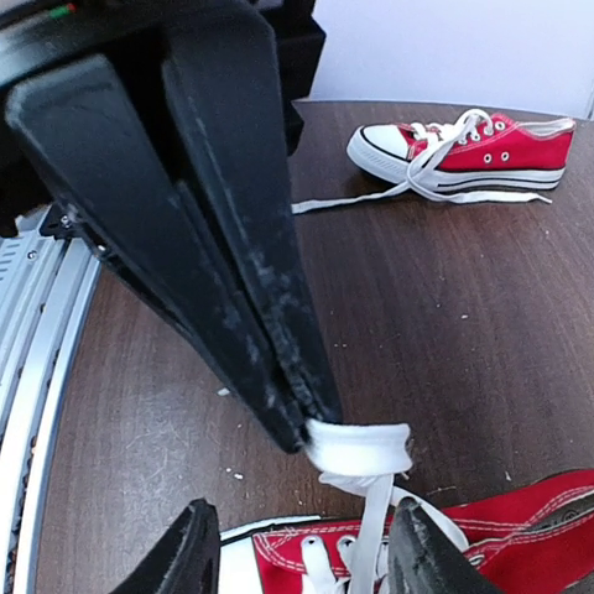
If a torch held at the camera lights two identical objects, which ends up lit more weakly, the red sneaker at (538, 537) or the shoe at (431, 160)?

The shoe.

Which image direction, right or left, takes a centred tool toward the red sneaker?

Right.

Suppose both were swapped for identical balls at the same spots. Which ball would appear tinier, the red sneaker or the shoe?

The shoe.

Reading the camera's view from left to right, is the gripper reached before the shoe?

Yes.

After exchanging the two side halves of this picture, would the left half contain the red sneaker?

Yes.

